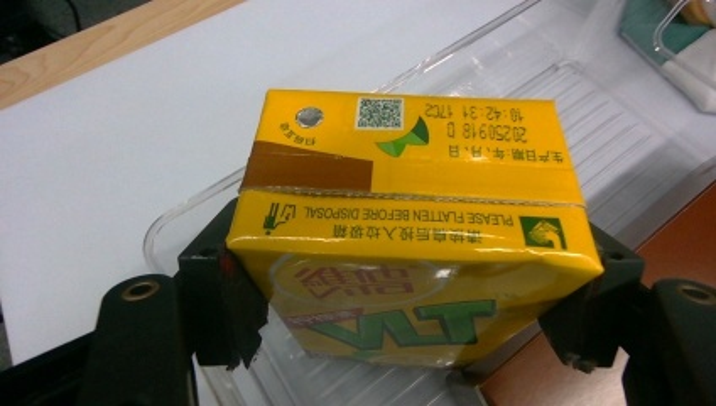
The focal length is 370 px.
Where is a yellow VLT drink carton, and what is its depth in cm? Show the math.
Position in the image: (411, 241)
Edge pixels: (234, 222), (592, 238)
Apparent span = √((592 - 234)² + (238 - 222)²) = 358 px
Actual span ≈ 6.7 cm
Depth = focal length × actual span / apparent span = 370 × 6.7 / 358 = 6.9 cm
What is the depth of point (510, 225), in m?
0.068
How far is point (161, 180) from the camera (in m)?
0.221
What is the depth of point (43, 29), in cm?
118.1
